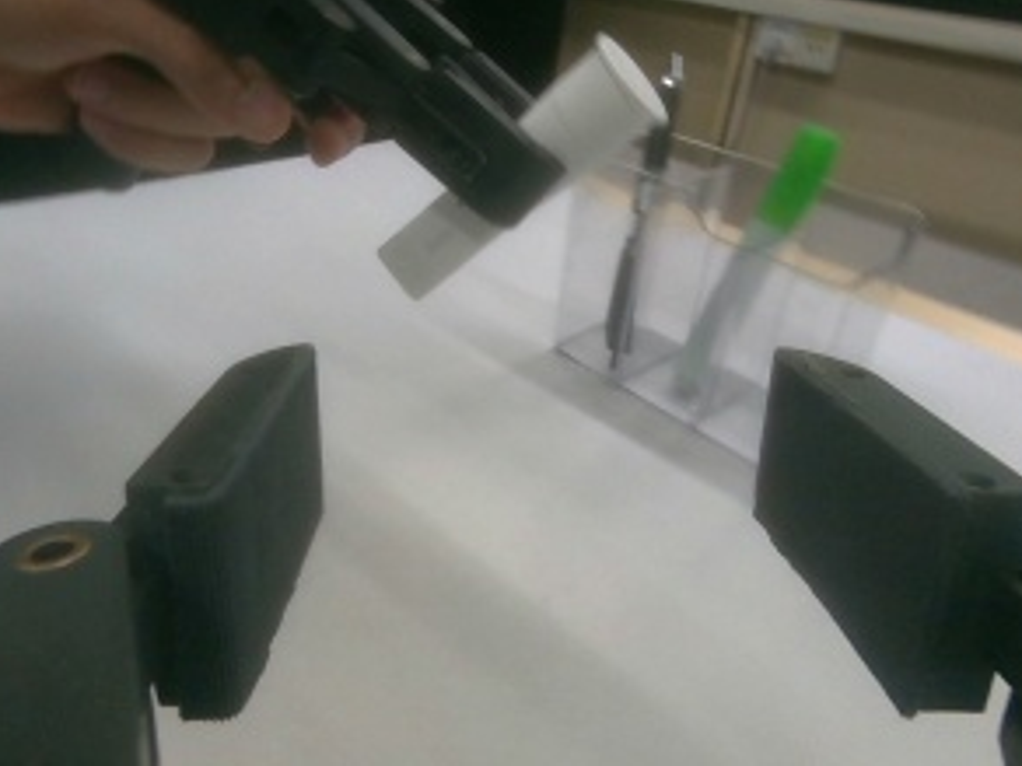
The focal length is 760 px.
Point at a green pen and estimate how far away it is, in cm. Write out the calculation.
Pixel: (803, 169)
Opposite edges: (682, 396), (824, 131)
Span in pixels = √((824 − 682)² + (396 − 131)²) = 301 px
Actual span ≈ 11.8 cm
Depth = focal length × actual span / span in pixels = 760 × 11.8 / 301 = 29.8 cm
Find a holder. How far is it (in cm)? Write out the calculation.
Pixel: (649, 253)
Opposite edges: (571, 224), (868, 348)
Span in pixels = √((868 − 571)² + (348 − 224)²) = 322 px
Actual span ≈ 13.1 cm
Depth = focal length × actual span / span in pixels = 760 × 13.1 / 322 = 30.9 cm
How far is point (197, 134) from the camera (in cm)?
22.4
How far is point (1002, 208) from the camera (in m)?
1.456
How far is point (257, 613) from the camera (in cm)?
7.5
